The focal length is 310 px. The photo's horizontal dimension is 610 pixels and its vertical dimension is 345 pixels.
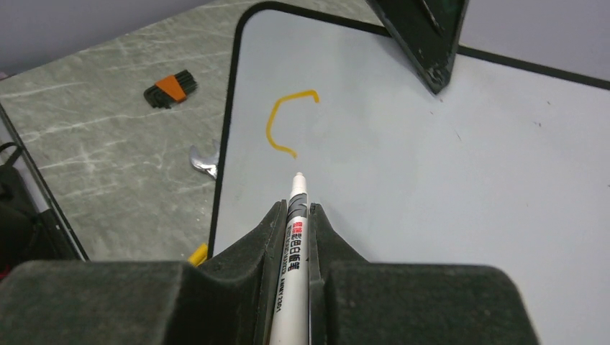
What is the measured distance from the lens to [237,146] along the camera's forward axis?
0.771 feet

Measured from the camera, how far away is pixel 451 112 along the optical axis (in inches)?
8.38

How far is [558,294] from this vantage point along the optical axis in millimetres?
254

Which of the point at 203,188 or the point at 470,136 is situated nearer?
the point at 470,136

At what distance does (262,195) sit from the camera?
24.8cm

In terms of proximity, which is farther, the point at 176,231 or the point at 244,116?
the point at 176,231

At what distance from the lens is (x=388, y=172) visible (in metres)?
0.23

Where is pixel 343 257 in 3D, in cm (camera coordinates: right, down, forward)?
(0.9, 2.3, 8.4)

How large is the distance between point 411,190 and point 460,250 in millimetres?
65

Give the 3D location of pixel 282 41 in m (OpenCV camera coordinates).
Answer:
(-0.019, -0.086, 0.205)

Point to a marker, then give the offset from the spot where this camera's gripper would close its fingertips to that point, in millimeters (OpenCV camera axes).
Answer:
(294, 241), offset (0, 7, -36)

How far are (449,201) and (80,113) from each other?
483 millimetres

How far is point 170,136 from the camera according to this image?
1.418 feet

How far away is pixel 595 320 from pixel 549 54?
0.44 meters

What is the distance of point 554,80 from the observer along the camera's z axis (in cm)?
20.1

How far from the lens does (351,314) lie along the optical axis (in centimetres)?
3.2

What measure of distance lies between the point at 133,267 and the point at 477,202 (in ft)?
0.81

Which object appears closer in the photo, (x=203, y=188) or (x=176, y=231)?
(x=176, y=231)
